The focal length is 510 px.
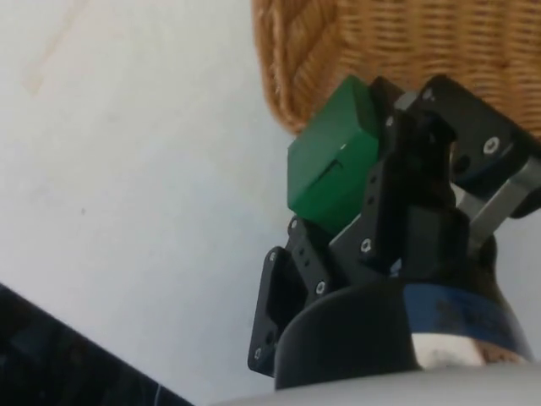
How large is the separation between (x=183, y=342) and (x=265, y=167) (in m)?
0.248

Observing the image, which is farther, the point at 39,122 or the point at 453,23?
the point at 39,122

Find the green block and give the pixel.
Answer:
[331,166]

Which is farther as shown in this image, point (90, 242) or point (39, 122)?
point (90, 242)

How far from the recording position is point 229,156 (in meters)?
0.382

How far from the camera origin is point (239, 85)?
0.345 m

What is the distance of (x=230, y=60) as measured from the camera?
13.19 inches

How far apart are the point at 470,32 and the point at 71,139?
29.3 cm

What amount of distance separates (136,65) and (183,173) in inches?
3.48

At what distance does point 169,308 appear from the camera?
1.665ft

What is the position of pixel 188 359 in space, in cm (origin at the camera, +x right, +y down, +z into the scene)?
(-9.1, 15.8, 55.6)

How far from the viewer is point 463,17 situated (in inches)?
10.97

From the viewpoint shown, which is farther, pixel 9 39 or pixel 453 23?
pixel 9 39

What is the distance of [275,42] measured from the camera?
0.845 ft

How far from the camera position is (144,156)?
39.8 cm

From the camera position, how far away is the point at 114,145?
15.64 inches

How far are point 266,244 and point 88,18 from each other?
212 mm

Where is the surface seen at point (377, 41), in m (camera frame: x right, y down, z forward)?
(0.060, -0.098, 0.295)
